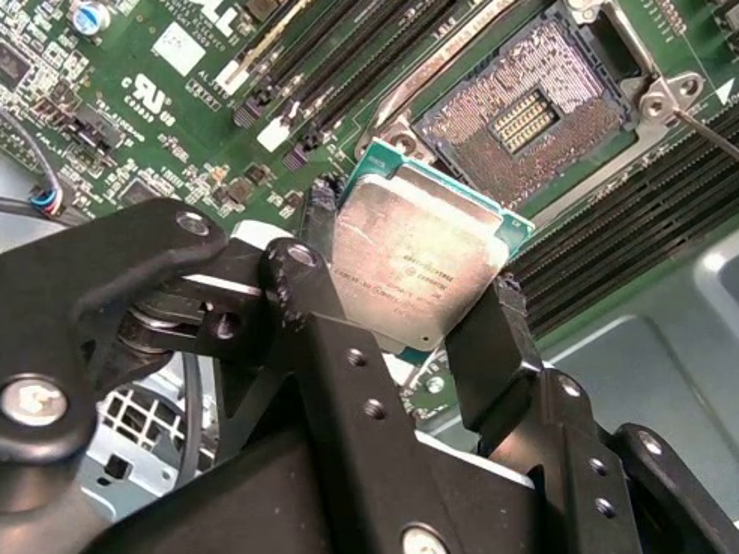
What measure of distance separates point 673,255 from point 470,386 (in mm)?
143

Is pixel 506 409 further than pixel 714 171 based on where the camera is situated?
No

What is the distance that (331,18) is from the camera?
18.5 cm

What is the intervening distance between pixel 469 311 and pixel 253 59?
94 millimetres

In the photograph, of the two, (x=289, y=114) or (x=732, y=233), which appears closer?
(x=289, y=114)

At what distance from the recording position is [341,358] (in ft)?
0.287

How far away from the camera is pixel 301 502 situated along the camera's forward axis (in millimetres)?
70

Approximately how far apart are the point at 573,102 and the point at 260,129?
0.106 metres

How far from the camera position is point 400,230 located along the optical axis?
14.1 cm

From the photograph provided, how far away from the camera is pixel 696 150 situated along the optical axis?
0.211 m

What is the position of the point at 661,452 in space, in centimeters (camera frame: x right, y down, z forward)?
(5.3, 3.2, 10.7)

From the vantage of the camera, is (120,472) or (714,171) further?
(714,171)

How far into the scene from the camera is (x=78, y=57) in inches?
7.62

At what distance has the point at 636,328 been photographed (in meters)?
0.235

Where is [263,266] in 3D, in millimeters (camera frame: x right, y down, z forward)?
(-21, -2, 116)

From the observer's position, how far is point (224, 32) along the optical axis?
190 millimetres

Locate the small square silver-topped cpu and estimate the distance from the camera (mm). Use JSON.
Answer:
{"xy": [419, 254], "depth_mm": 142}

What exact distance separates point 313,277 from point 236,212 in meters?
0.121
